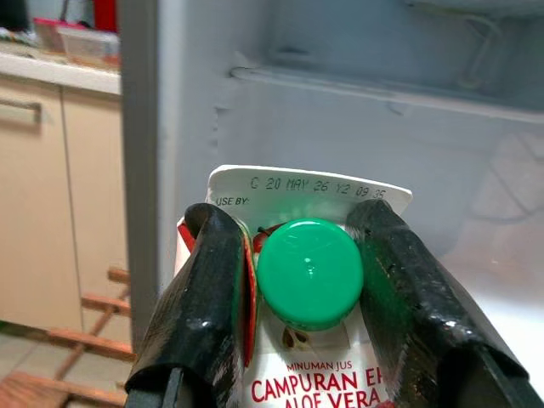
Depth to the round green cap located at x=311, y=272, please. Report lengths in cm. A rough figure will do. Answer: It's roughly 8 centimetres from the lens.
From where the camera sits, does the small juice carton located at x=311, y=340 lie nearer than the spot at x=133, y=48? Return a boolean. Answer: True
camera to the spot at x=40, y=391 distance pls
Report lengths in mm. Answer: Close to 238 millimetres.
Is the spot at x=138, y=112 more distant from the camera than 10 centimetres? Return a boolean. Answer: True
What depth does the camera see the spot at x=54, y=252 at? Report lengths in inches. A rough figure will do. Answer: Roughly 32 inches from the viewpoint.
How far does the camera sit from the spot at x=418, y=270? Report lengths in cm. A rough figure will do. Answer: It's about 7 centimetres away.
